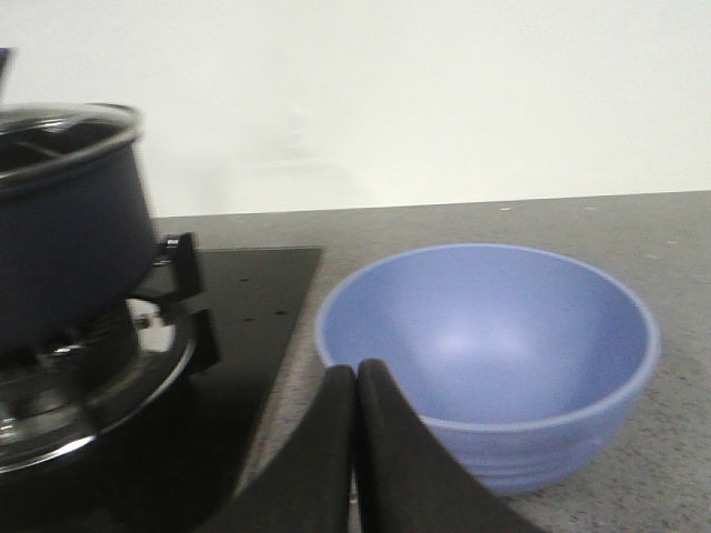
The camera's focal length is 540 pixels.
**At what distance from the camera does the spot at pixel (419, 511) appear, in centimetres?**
6 cm

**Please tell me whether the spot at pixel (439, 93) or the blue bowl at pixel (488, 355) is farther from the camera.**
the spot at pixel (439, 93)

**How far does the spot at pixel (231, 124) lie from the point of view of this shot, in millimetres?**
563 mm

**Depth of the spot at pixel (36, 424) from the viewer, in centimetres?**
30 cm

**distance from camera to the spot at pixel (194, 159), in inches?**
23 in

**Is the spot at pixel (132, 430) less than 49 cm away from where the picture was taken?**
yes

